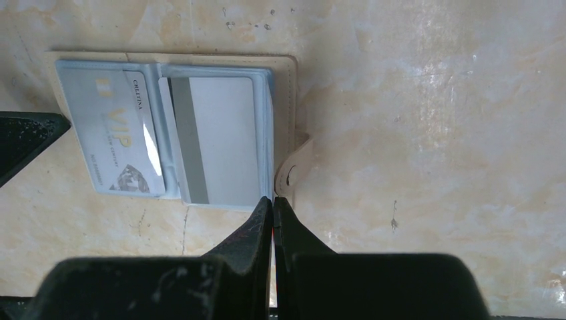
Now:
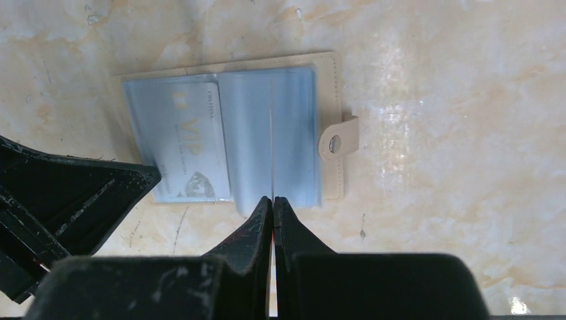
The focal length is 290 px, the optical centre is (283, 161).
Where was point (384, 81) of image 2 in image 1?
[422, 30]
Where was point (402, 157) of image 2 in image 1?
[446, 130]
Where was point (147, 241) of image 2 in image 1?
[156, 229]
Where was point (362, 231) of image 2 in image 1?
[393, 221]
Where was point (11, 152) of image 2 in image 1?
moved
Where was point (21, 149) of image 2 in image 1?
moved
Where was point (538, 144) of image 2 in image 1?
out of view
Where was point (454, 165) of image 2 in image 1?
[517, 138]
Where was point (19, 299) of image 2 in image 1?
out of view
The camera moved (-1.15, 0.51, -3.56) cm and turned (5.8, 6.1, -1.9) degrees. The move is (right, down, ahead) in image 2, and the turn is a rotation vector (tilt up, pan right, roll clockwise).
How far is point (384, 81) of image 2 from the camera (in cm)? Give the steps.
In image 1: (422, 30)
Lens distortion: small
Corrected for the turn = (422, 30) rotated by (-5.8, -6.1, 1.9) degrees = (385, 72)
Shift in y = 72 - 81 = -9 px, too small to triangulate
Estimated depth ≈ 18.5 cm
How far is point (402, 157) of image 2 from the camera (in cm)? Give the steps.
In image 1: (446, 130)
Lens distortion: small
Corrected for the turn = (446, 130) rotated by (-5.8, -6.1, 1.9) degrees = (407, 165)
Shift in y = 165 - 157 = 8 px, too small to triangulate
Estimated depth ≈ 20.1 cm
